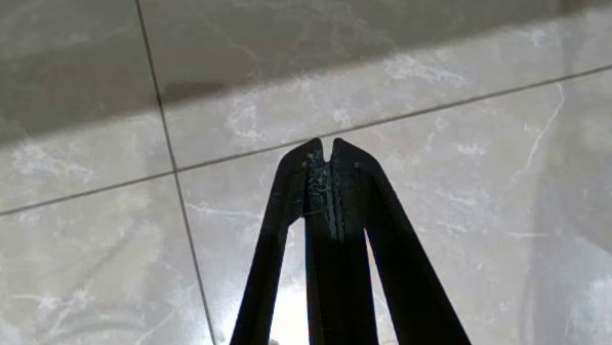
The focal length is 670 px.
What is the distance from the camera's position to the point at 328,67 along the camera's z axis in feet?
2.544

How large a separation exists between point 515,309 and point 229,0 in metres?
0.471

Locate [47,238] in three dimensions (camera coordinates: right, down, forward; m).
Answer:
(-0.274, 0.070, 0.690)

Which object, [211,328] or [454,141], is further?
[454,141]

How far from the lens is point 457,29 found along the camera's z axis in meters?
0.800

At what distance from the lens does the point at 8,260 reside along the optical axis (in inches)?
26.78

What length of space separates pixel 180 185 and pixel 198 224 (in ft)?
0.158

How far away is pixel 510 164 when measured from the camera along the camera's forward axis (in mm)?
748

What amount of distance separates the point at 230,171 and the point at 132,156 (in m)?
0.108

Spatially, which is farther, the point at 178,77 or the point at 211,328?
the point at 178,77

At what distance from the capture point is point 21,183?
708 millimetres

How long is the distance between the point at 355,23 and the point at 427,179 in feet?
0.673

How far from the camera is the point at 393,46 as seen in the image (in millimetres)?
789

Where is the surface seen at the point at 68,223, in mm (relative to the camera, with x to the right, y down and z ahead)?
(-254, 54, 697)

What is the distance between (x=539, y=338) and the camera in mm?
689

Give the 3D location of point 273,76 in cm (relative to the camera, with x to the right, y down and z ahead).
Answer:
(-4.0, -10.8, 76.8)

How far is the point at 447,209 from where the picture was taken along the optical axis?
0.727 m

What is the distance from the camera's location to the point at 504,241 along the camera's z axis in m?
0.719

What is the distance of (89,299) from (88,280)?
0.019 meters

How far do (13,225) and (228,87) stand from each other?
276 mm
